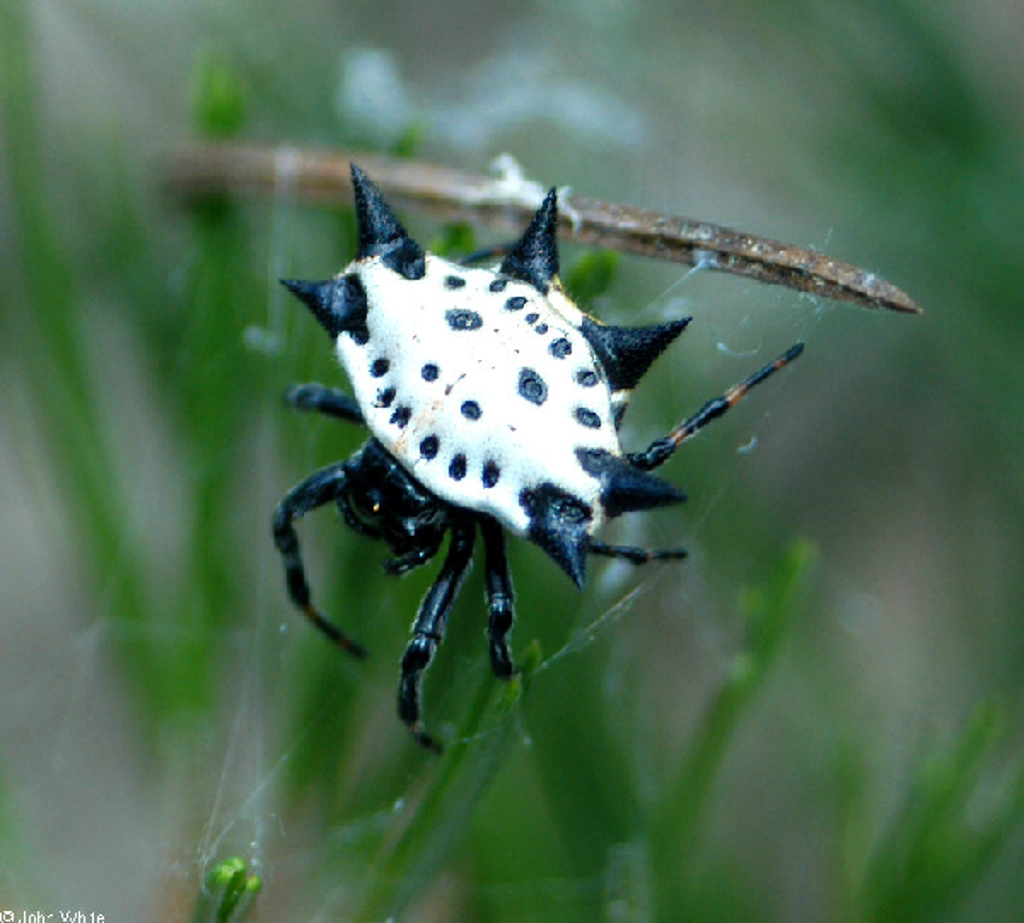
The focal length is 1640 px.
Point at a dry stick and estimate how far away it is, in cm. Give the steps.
Position in the image: (516, 210)
Edge pixels: (173, 154), (905, 292)
Size in pixels = sqrt((905 - 173)**2 + (292 - 154)**2) = 745 px
True size ~ 1.7 cm
Distance from the camera = focal length * true size / size in pixels = 1640 * 1.7 / 745 = 3.7 cm
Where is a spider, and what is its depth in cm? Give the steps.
Position in the image: (478, 425)
Edge pixels: (437, 748), (550, 195)
Size in pixels = sqrt((550 - 437)**2 + (748 - 195)**2) = 564 px
True size ~ 1.2 cm
Distance from the camera = focal length * true size / size in pixels = 1640 * 1.2 / 564 = 3.5 cm
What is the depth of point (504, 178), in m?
0.038
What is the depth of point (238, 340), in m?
0.039
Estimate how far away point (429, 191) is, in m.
0.038
